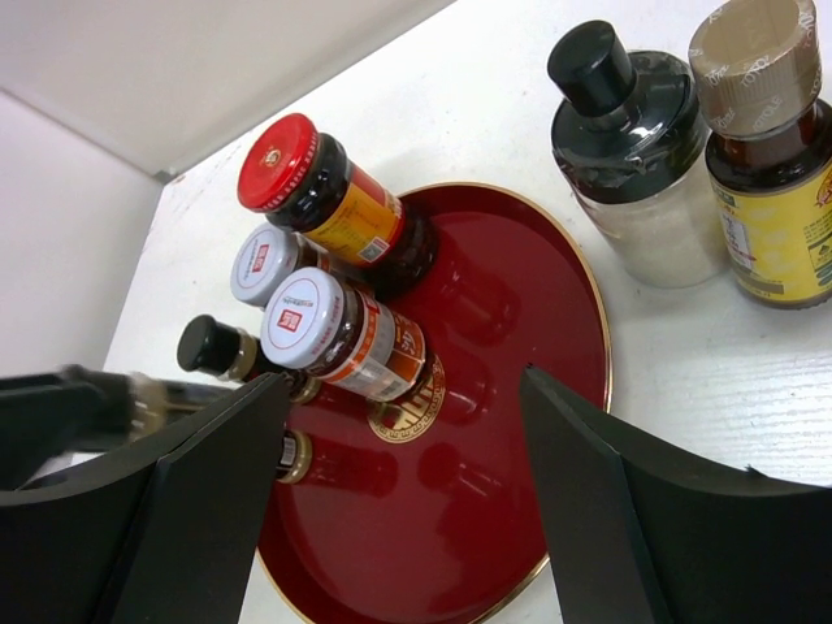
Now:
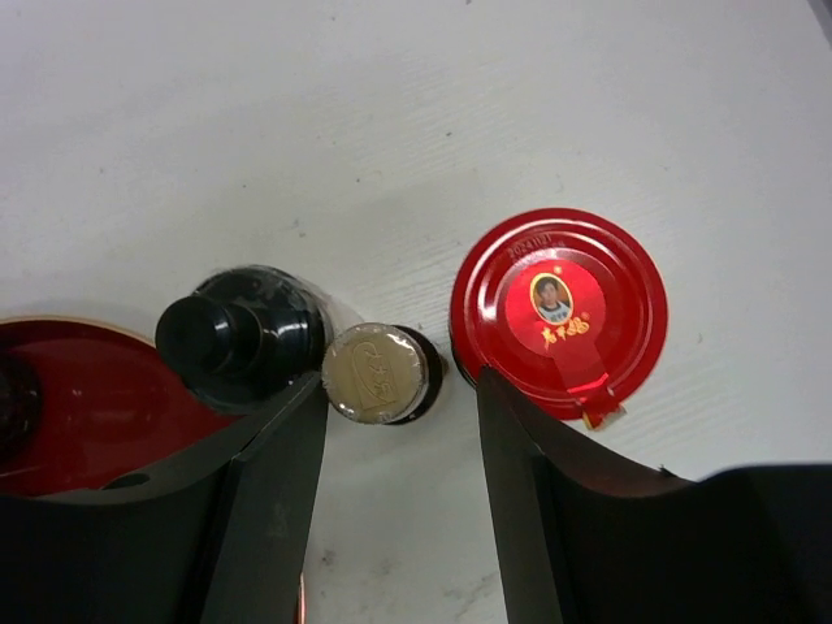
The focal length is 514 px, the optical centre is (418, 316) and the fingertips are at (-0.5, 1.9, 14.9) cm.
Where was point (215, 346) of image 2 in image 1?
[590, 56]
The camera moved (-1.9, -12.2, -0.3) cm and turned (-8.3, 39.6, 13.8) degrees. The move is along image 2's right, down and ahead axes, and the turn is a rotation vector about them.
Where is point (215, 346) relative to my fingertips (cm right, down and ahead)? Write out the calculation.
In image 1: (590, 56)
Lens distortion: small
Corrected for the turn = (590, 56) rotated by (8.3, -39.6, -13.8) degrees = (129, -60)
Disparity in y = -60 − 346 = -406 px
Pixels from centre = -60 − 316 = -376 px
Depth = (focal length × move down − pixels from centre × move ahead) ÷ disparity = (514 × (-12.2) − (-376) × (-0.3)) ÷ (-406) = (-6270.8 − 112.8) ÷ (-406) = -6383.6 ÷ (-406) = 15.7 cm
Right of the camera = (x − centre x) × depth ÷ focal length = (215 − 418) × 15.7 ÷ 514 = -6.2 cm
Down from the camera = (y − centre y) × depth ÷ focal length = (346 − 316) × 15.7 ÷ 514 = 0.9 cm
From the fingertips = (right, down, depth) − fingertips = (-6.2, 0.9, 15.7) − (-0.5, 1.9, 14.9) = (-5.7, -1.0, 0.8) cm
Between the fingers? no
